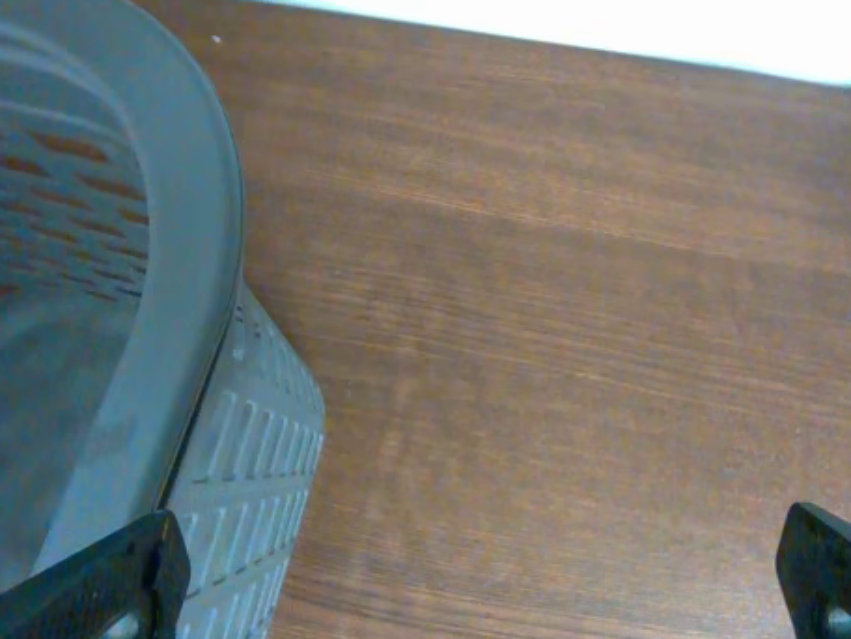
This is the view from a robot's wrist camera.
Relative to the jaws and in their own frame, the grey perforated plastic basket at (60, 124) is 138 mm to the left, 46 mm up and 133 mm forward.
